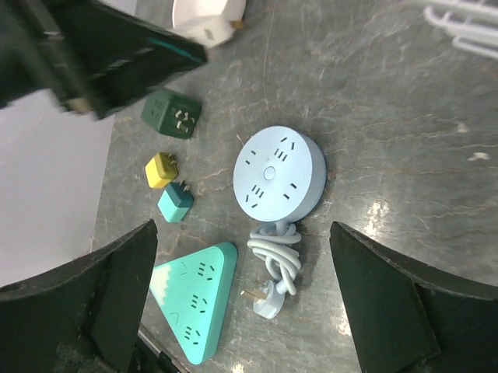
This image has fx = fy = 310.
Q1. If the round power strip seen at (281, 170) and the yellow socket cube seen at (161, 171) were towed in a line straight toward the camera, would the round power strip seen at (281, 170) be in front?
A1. yes

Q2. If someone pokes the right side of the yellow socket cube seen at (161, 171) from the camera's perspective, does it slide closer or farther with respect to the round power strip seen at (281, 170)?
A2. farther

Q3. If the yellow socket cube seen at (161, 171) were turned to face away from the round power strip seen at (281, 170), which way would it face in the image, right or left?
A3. left

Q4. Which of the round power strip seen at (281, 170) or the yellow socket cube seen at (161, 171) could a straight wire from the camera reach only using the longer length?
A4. the yellow socket cube

